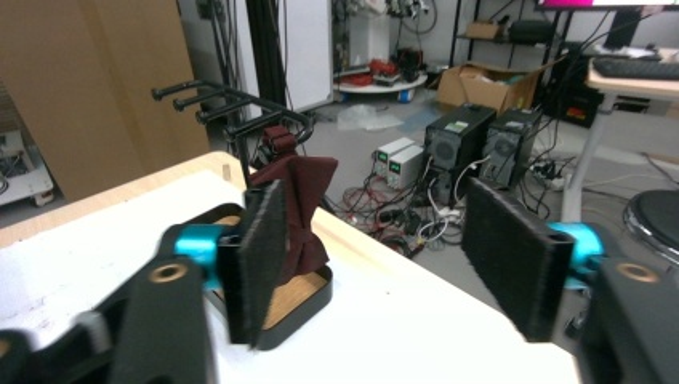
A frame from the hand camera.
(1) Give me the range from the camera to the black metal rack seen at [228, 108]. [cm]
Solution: 29.9
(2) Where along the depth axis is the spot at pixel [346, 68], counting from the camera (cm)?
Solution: 302.7
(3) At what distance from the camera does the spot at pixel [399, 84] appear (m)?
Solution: 2.900
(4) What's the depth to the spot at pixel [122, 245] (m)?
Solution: 0.435
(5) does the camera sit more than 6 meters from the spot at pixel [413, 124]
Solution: no
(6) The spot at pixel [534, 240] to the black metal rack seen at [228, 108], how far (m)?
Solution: 0.276
